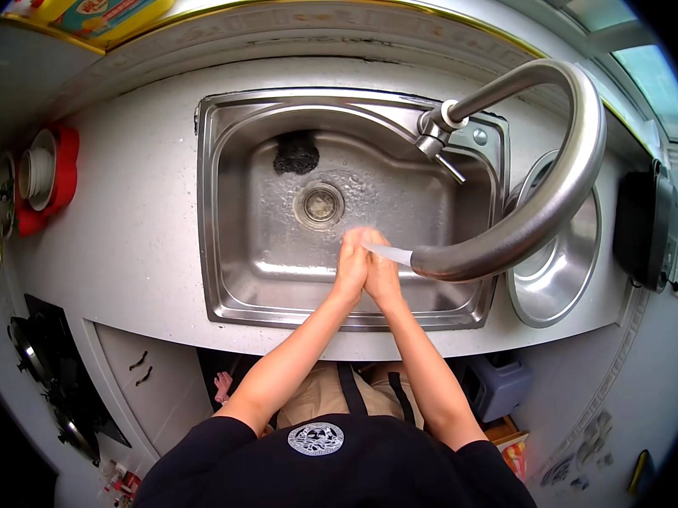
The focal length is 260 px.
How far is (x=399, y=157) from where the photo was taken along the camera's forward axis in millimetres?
572

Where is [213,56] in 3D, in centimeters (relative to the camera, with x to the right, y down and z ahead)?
(-20.7, -34.6, 31.6)

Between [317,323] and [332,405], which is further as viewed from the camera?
[332,405]

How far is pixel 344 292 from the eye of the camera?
37.2cm

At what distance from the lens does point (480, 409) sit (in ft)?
3.431

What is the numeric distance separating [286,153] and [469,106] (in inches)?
16.04

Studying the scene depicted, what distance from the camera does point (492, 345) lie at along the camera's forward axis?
512mm

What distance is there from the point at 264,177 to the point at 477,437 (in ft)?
2.110

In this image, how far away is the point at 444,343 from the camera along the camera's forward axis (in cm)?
49.8

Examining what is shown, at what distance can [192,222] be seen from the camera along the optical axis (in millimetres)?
415

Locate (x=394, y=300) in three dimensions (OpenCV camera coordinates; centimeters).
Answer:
(8.3, 6.8, 38.0)

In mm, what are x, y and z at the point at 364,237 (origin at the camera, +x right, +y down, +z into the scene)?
(41, -27, 414)

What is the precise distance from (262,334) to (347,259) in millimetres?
237

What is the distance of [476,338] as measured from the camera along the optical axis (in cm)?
50.1

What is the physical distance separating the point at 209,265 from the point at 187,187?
150mm

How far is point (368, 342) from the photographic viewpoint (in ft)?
1.590

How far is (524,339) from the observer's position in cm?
51.8

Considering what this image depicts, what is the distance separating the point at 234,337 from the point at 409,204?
48.9 centimetres

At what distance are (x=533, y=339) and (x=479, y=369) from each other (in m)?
0.640
